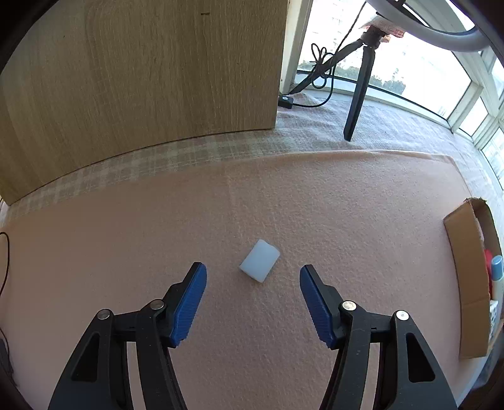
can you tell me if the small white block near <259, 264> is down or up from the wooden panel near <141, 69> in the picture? down
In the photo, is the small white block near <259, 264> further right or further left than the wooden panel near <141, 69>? right
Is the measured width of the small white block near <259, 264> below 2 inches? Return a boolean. true
